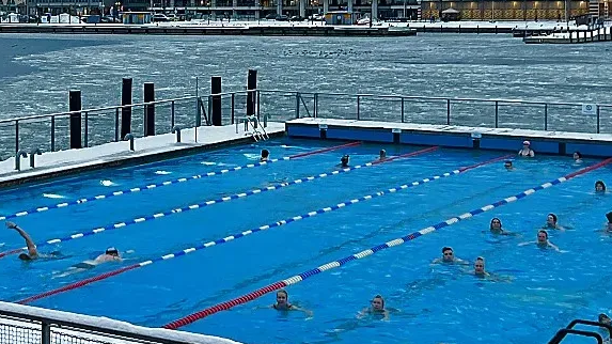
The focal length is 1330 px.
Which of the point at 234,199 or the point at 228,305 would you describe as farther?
the point at 234,199

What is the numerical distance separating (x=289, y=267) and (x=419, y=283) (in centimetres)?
239

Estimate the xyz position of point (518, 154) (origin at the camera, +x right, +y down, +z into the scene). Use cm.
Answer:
(580, -48, 3658)

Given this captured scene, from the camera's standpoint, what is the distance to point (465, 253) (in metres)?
23.5

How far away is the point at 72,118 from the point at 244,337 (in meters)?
19.6

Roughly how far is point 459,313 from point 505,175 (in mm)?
13823

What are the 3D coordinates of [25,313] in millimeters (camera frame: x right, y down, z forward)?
(-1928, 972, 9060)

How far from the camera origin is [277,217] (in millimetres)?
26928

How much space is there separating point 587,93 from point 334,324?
60.6 m

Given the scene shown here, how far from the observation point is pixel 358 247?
24.0m

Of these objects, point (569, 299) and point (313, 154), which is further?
point (313, 154)

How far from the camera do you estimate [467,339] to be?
711 inches

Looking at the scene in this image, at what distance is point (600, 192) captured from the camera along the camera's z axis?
29800mm

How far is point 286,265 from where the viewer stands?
22.5 m

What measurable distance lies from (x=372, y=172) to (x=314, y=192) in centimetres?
350

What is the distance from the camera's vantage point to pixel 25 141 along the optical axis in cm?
4703

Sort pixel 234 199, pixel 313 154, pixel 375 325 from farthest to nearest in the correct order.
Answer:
pixel 313 154 > pixel 234 199 > pixel 375 325

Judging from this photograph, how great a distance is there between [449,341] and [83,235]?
9.01 m

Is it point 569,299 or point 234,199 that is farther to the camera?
point 234,199

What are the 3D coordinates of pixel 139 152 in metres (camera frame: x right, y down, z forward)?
(-4.25, -0.50, 33.79)

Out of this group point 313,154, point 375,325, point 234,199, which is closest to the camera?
point 375,325

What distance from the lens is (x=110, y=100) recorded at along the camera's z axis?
7011 cm

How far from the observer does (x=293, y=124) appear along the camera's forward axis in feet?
133
